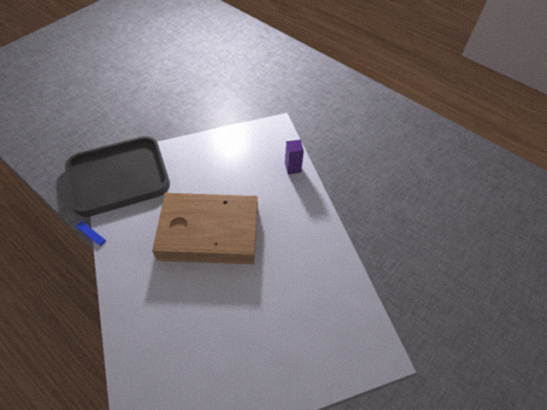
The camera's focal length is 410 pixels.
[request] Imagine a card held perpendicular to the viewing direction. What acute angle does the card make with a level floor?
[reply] 34 degrees
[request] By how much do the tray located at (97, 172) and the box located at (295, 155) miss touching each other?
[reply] 22 centimeters
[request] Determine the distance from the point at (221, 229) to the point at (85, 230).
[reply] 24 centimeters
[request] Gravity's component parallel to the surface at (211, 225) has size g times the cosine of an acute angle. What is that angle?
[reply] 90 degrees
